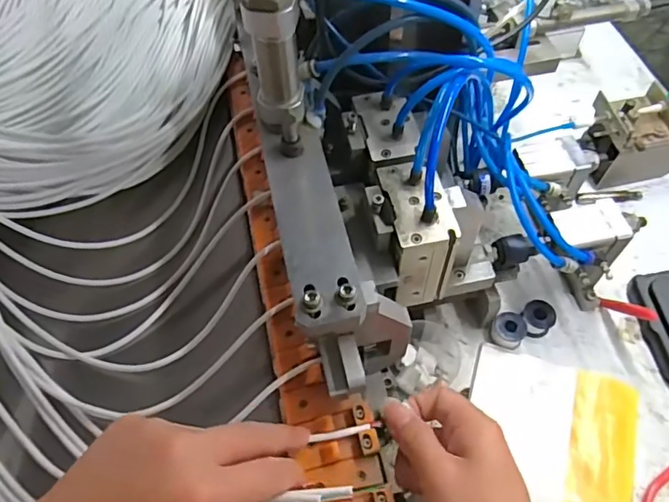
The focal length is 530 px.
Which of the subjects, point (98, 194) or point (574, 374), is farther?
point (574, 374)

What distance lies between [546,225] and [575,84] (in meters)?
0.334

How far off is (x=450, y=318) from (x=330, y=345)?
0.700 ft

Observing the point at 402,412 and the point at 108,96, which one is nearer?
the point at 402,412

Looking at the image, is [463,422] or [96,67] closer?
[463,422]

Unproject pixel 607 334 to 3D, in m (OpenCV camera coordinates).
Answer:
(0.263, 0.080, 0.506)

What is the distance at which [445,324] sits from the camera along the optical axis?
0.514 meters

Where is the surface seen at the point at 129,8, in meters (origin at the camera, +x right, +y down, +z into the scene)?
(-0.221, -0.262, 0.572)

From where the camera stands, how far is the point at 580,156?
484 millimetres

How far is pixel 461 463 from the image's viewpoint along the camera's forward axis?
11.41 inches

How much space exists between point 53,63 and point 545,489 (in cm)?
57.5

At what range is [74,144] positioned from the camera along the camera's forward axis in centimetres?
43.2

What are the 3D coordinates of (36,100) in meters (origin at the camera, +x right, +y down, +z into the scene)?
(-0.264, -0.134, 0.474)

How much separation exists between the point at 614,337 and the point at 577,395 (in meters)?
0.075

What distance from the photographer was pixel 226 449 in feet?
0.895

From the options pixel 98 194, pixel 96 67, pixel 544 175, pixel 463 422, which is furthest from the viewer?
pixel 96 67

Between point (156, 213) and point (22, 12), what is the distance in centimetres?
25.9

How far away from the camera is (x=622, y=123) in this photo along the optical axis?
52.5cm

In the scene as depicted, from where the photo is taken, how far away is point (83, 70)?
0.514 metres

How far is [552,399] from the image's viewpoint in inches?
18.36

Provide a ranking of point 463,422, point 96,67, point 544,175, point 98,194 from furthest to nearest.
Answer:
point 96,67
point 544,175
point 98,194
point 463,422

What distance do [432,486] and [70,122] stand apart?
0.427 metres

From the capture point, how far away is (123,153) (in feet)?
1.437
